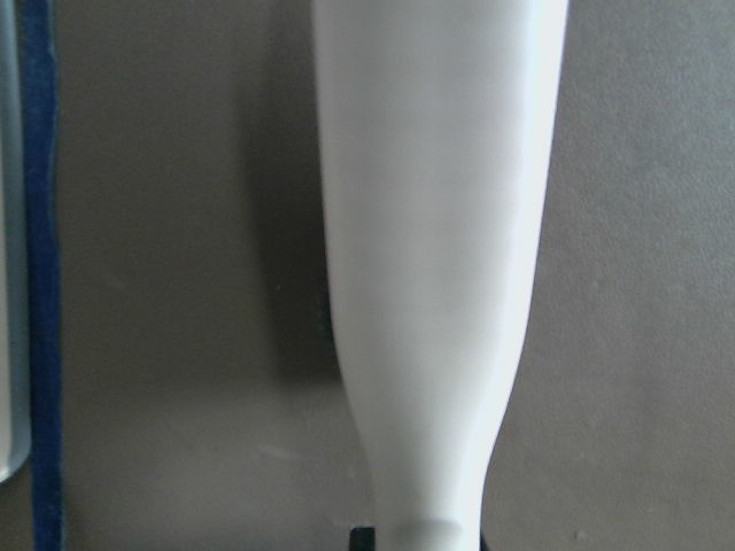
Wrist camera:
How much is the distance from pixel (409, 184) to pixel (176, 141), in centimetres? Approximately 8.0 centimetres.
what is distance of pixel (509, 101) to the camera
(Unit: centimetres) Approximately 11.0 centimetres.
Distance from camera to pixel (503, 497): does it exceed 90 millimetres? Yes.
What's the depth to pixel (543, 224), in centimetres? Approximately 15.5 centimetres.
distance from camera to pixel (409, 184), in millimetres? Approximately 106 millimetres.
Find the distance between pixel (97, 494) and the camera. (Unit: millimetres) Approximately 169 millimetres.
